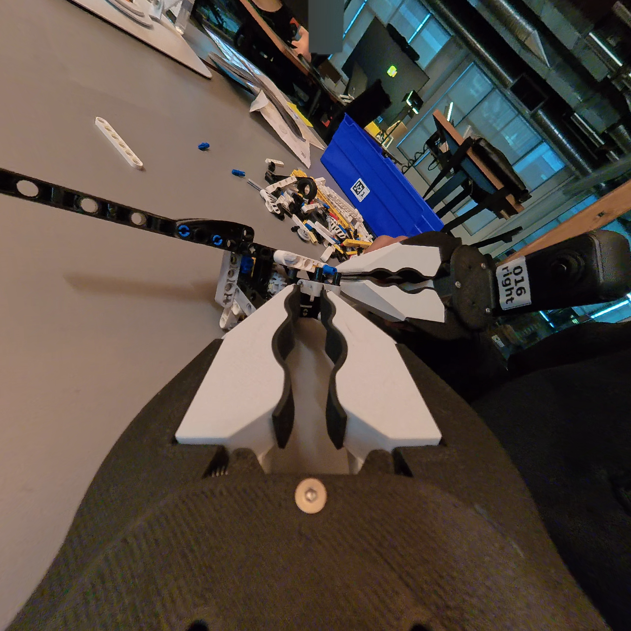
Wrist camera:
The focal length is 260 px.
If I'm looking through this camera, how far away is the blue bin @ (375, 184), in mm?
The blue bin @ (375, 184) lies at roughly 550 millimeters from the camera.
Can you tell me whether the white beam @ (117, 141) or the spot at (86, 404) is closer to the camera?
Measured from the camera, the closer of the white beam @ (117, 141) and the spot at (86, 404) is the spot at (86, 404).
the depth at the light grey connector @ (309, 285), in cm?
The range from the camera to the light grey connector @ (309, 285) is 15.5 centimeters.
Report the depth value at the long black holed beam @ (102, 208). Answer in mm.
Looking through the camera, the long black holed beam @ (102, 208) is about 107 millimeters away.
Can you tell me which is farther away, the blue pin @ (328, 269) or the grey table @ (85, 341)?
Checking the blue pin @ (328, 269) against the grey table @ (85, 341), the farther from the camera turns out to be the blue pin.
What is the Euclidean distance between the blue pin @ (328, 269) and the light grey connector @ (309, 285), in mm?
As the crow flies, the blue pin @ (328, 269) to the light grey connector @ (309, 285) is 22 millimeters.
